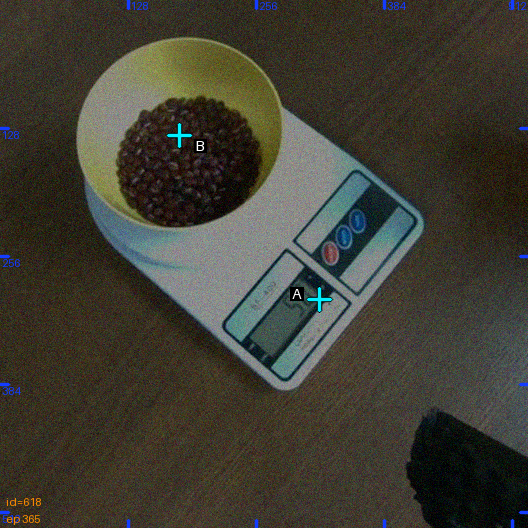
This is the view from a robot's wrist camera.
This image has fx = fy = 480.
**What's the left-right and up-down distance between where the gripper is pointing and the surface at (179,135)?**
To aim the arm at the surface at (179,135), jog it 0.5 in to the left and 0.4 in up.

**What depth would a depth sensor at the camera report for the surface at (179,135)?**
The camera depth at the surface at (179,135) is 12.3 in.

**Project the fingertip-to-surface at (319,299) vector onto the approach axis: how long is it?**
Depth-wise, along the approach, the surface at (319,299) lies in front of the fingers by 7.8 in.

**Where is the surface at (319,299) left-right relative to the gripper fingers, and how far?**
The side-to-side move that centers the gripper on the surface at (319,299) is 3.0 in to the right.

